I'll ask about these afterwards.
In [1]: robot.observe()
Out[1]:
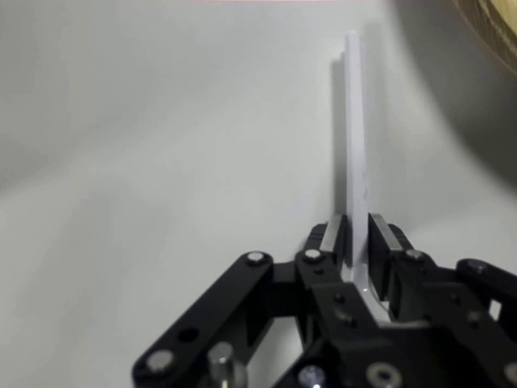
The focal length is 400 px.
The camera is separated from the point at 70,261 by 17.0 centimeters.
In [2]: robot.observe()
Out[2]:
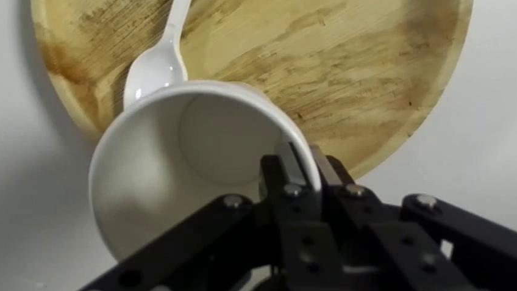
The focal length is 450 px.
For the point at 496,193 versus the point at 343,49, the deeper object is the point at 496,193.
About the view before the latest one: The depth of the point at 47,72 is 16.0 centimeters.
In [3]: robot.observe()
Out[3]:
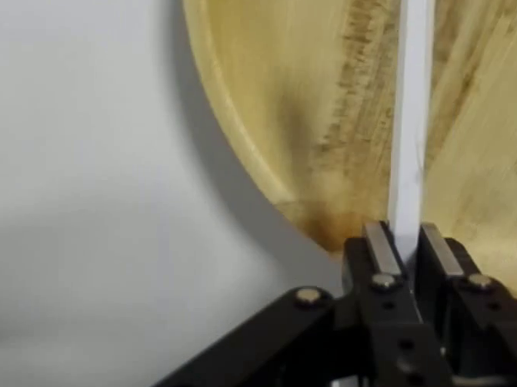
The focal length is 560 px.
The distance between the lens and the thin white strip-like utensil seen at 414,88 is 16.0 centimeters.
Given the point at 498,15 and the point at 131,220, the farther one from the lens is the point at 131,220.
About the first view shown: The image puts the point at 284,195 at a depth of 17.9 centimeters.
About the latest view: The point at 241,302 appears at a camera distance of 29.0 centimeters.
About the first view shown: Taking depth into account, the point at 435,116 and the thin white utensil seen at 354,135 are 5.5 centimeters apart.
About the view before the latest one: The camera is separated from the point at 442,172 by 36.3 centimeters.
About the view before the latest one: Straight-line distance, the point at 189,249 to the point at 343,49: 20.9 centimeters.
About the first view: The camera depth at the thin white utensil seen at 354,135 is 15.6 centimeters.
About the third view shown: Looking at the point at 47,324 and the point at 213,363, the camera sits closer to the point at 213,363.
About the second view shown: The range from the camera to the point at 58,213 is 34.4 centimeters.
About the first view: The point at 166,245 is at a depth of 17.4 centimeters.
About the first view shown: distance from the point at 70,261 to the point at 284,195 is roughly 9.4 centimeters
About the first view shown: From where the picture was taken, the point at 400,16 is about 17.5 centimeters away.
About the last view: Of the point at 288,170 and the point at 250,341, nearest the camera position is the point at 250,341.
